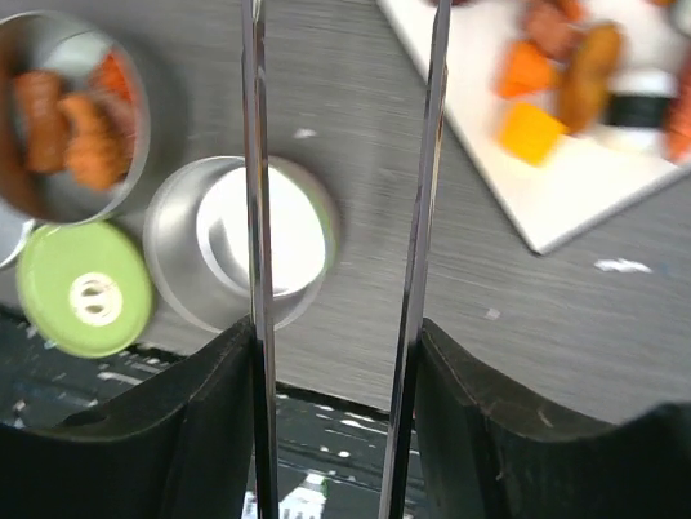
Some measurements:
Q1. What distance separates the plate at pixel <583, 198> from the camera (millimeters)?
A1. 318 mm

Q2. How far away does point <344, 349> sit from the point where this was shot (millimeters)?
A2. 386 mm

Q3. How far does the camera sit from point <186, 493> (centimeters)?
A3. 7.6 cm

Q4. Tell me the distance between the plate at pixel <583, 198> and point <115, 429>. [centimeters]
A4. 31.6 cm

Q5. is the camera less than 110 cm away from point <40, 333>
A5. yes

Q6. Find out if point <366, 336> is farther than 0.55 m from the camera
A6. no

